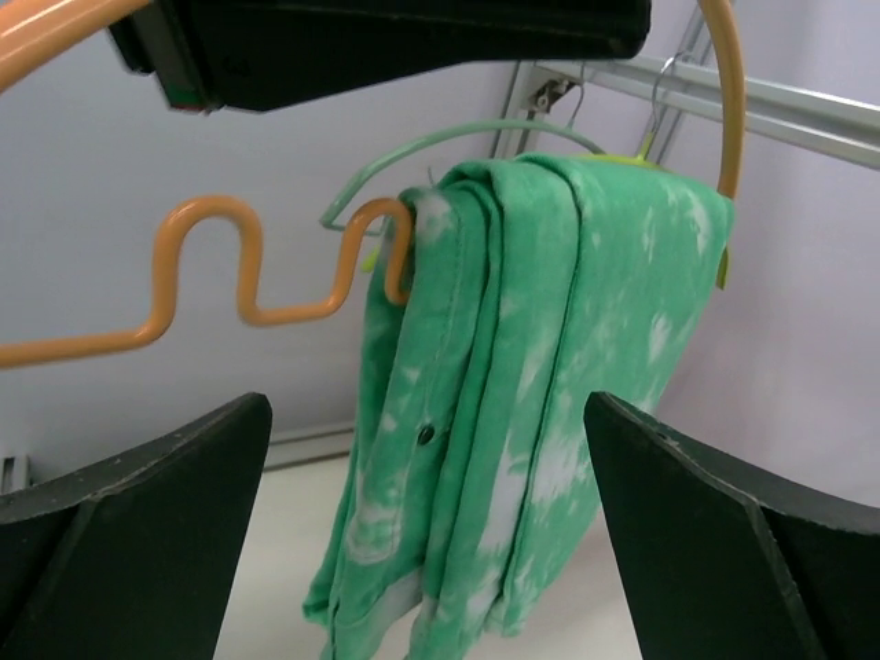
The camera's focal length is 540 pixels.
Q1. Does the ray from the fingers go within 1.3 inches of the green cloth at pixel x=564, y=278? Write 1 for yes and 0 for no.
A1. 0

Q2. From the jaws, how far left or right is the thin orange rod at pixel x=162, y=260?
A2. left by 2.0 inches

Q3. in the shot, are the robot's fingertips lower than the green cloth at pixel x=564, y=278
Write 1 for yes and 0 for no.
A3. 1

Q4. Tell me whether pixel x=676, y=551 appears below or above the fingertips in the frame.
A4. below

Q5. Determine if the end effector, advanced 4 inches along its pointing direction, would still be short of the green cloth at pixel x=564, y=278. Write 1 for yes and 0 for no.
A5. 0

